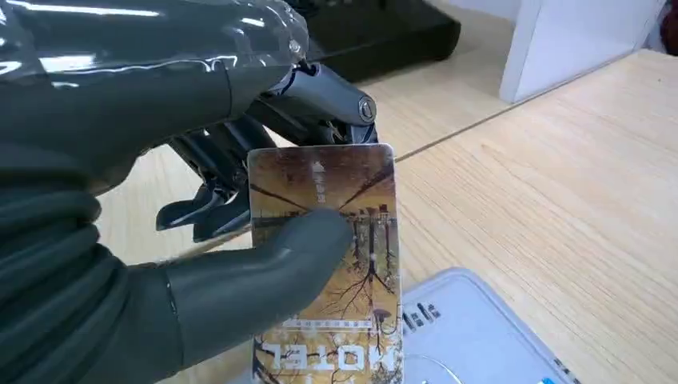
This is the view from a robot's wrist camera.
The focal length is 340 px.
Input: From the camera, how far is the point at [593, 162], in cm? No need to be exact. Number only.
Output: 23
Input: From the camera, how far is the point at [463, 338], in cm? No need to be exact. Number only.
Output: 13
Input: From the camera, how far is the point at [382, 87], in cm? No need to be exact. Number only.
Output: 34
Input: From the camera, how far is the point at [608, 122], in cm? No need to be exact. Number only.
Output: 27
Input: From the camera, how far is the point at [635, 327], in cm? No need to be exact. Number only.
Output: 15
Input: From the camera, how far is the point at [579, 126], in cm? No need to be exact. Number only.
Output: 27
